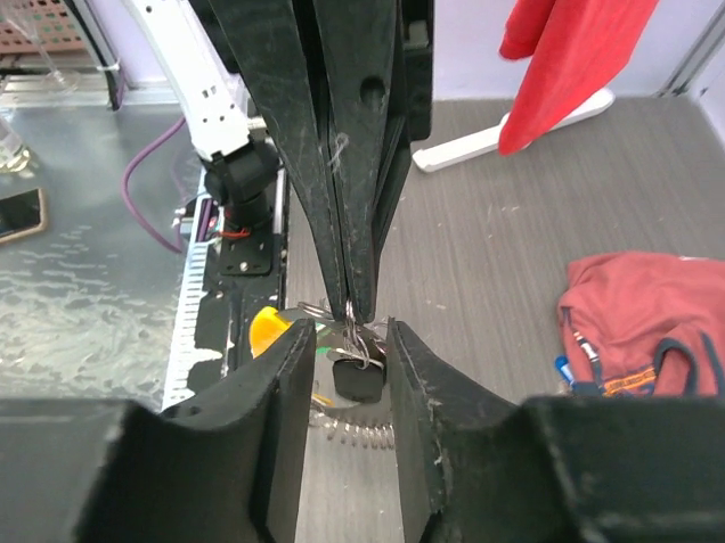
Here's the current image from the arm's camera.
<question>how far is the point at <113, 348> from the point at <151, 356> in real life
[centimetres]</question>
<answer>approx. 5cm</answer>
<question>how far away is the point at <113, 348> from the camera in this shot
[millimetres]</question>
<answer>approx. 538mm</answer>
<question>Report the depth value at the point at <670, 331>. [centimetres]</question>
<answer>approx. 51cm</answer>
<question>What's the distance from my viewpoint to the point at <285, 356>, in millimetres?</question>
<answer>approx. 106mm</answer>
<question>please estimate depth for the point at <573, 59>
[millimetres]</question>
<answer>approx. 439mm</answer>
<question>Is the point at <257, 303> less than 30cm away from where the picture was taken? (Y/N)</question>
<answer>N</answer>
